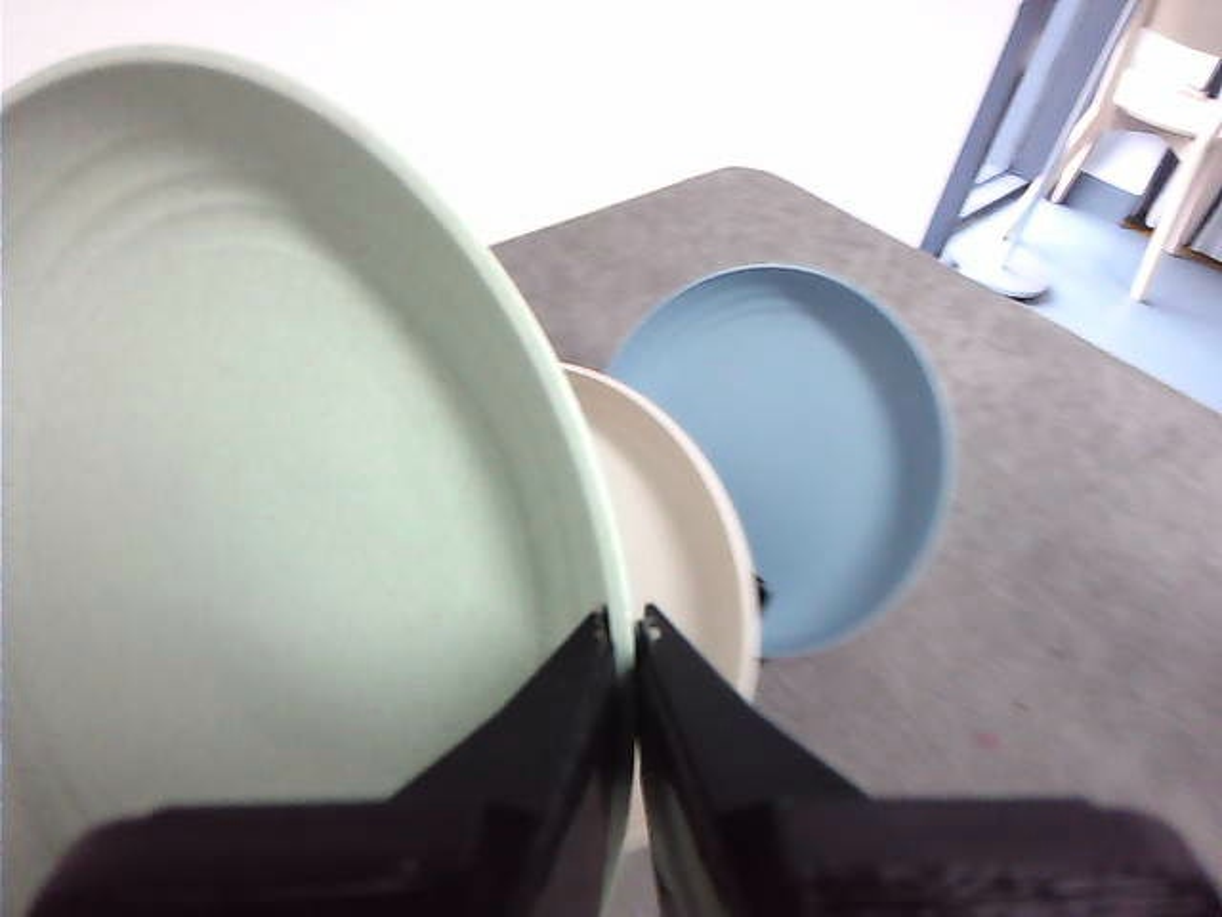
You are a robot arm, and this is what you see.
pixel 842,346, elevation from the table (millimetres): 154
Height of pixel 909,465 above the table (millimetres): 128
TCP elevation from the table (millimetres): 284
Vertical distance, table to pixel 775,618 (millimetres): 44
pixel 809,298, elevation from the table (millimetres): 167
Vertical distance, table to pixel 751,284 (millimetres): 162
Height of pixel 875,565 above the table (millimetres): 88
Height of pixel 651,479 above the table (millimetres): 158
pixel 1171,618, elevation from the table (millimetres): 0
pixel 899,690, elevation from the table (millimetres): 0
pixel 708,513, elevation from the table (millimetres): 172
